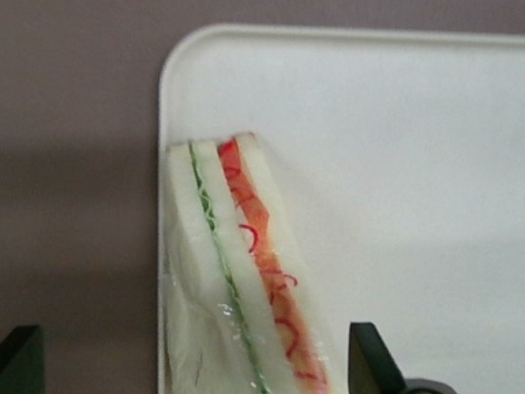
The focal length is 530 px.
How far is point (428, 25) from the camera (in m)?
0.29
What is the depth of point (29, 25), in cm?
27.0
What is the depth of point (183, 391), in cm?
26.8
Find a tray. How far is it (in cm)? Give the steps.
Location: (494, 194)
Opposite edges: (427, 377), (441, 35)
Apparent size = √((441 - 427)² + (377 - 35)²) = 342 px
Real size ≈ 19.7 cm
Depth = focal length × real size / apparent size = 530 × 19.7 / 342 = 30.5 cm
